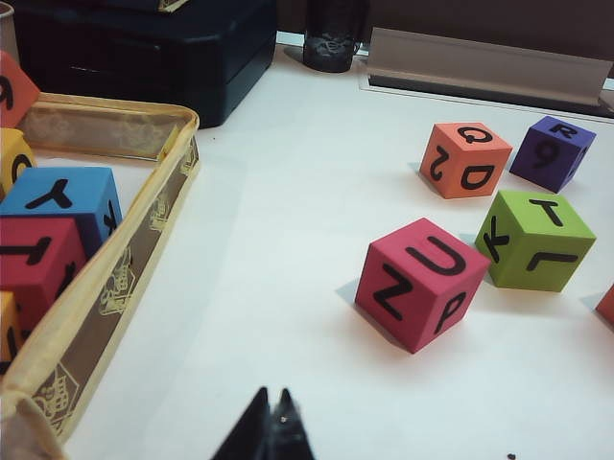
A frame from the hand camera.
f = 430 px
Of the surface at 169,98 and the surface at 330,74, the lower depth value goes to the surface at 169,98.
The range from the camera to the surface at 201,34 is 40.2 cm.
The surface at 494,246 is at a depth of 31.5 cm.
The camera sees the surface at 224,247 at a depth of 30.7 cm.
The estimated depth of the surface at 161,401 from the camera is 21.4 cm.
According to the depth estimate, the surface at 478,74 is 67.2 cm from the camera.
